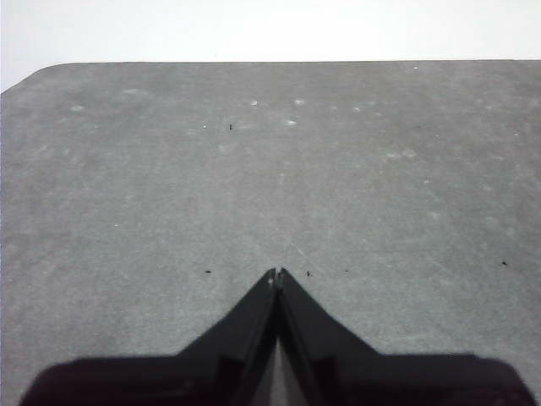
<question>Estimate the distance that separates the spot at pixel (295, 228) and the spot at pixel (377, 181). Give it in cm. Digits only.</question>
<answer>11.0</answer>
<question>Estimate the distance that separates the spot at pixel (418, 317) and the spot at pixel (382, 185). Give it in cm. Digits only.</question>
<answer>15.4</answer>
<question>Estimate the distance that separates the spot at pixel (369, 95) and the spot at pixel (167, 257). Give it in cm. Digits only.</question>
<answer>40.6</answer>
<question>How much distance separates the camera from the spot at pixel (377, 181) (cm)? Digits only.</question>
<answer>37.7</answer>
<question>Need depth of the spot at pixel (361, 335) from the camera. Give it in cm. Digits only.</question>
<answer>23.7</answer>
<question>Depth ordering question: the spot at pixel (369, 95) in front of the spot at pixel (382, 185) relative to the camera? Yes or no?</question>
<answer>No</answer>
